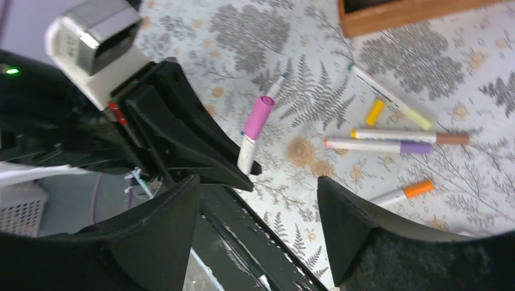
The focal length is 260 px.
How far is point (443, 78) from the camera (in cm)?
30.1
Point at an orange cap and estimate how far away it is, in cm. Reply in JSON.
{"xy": [422, 187], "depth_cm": 29.7}
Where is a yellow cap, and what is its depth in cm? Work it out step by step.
Position in the image: (376, 109)
Edge pixels: (368, 123), (381, 100)
Size in the image = √((381 − 368)² + (123 − 100)²) = 26 px
Physical size ≈ 3.1 cm
Depth = focal length × physical size ÷ size in the image = 260 × 3.1 ÷ 26 = 31.0 cm
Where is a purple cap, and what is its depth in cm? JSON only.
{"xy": [263, 105], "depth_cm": 16.8}
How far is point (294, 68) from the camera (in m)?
0.383
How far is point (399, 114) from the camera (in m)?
0.319
